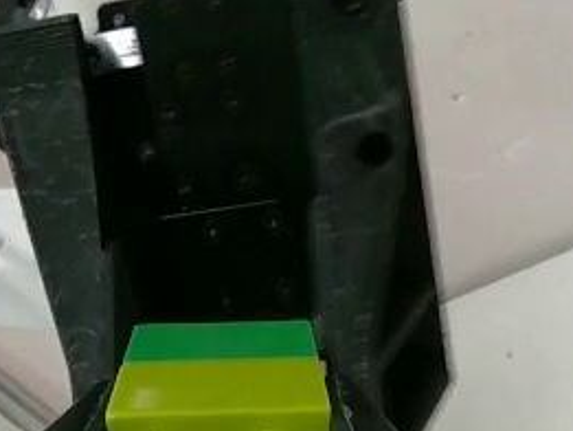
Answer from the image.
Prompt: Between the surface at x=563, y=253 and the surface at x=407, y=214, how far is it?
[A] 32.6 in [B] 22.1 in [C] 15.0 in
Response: [B] 22.1 in

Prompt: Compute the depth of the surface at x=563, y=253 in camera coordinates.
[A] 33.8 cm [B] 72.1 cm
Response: [B] 72.1 cm

